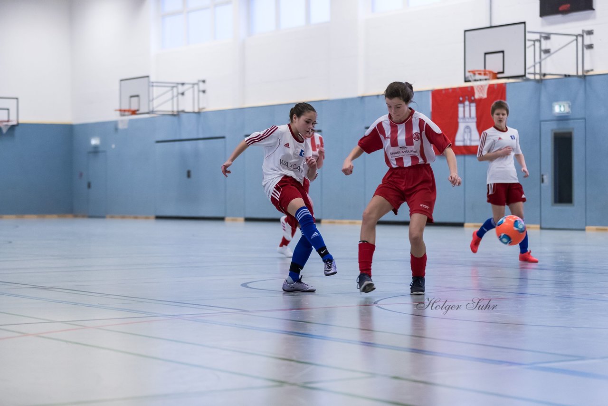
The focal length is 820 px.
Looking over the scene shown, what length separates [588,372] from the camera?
3.45m

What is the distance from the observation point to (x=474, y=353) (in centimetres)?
390

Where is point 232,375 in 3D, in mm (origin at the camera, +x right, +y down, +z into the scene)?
(-301, 721, 3412)

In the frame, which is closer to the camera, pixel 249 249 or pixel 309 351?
pixel 309 351

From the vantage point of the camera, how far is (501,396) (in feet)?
9.95

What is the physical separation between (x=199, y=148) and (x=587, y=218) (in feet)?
46.4

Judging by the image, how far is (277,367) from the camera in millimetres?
3582

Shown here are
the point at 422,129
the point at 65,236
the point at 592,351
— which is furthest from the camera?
the point at 65,236

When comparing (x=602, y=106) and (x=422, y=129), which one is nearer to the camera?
(x=422, y=129)

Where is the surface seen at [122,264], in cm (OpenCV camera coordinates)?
(-210, 71, 944)

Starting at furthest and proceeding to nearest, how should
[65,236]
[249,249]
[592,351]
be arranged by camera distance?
[65,236] → [249,249] → [592,351]

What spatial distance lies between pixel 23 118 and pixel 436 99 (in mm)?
18604

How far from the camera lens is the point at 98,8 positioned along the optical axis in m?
32.2

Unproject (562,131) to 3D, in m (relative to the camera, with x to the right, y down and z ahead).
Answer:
(6.13, -1.68, 19.38)

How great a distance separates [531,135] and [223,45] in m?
11.5

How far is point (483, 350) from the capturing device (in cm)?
400

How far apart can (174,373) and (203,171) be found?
82.4 ft

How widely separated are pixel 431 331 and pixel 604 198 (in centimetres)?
1548

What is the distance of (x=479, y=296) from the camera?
20.5 ft

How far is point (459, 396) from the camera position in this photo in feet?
9.98

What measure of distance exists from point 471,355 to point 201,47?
2509cm

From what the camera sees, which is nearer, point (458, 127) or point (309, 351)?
point (309, 351)

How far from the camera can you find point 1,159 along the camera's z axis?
32.5 metres
